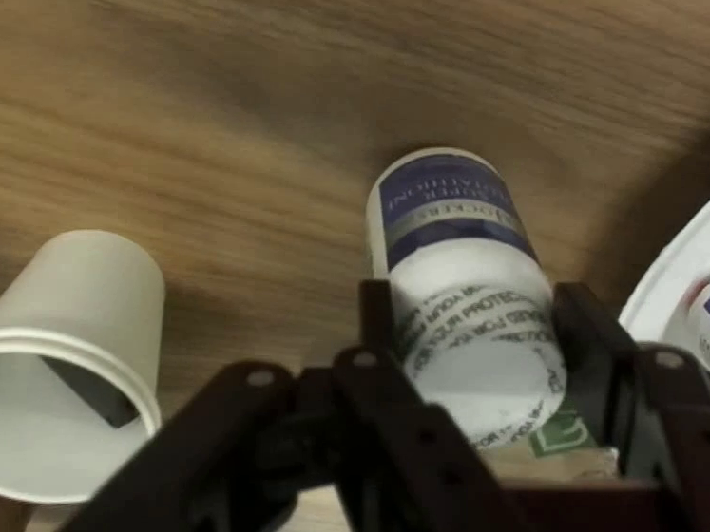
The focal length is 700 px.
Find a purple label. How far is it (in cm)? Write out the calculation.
Location: (456, 206)
Endpoints: (382, 215), (512, 203)
Span in the image = sqrt((512 - 382)**2 + (215 - 203)**2) = 131 px
Real span ~ 3.7 cm
Depth = focal length * real span / span in the image = 700 * 3.7 / 131 = 19.8 cm
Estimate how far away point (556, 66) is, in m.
0.207
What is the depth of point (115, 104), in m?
0.206
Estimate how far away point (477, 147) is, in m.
0.220
